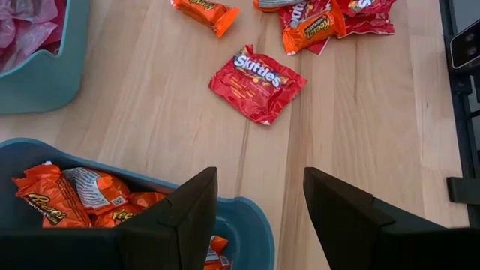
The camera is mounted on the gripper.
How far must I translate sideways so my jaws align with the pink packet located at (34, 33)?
0.23 metres left
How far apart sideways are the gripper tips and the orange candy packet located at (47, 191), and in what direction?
0.16 metres left
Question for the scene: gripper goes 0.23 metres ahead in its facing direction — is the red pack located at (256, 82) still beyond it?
nope
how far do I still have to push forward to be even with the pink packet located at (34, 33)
0.17 metres
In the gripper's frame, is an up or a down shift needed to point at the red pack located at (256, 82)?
up
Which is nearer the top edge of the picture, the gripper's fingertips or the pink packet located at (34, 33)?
the pink packet located at (34, 33)
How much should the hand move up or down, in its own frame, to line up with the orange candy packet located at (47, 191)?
0.05 metres down
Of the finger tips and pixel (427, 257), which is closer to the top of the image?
the finger tips
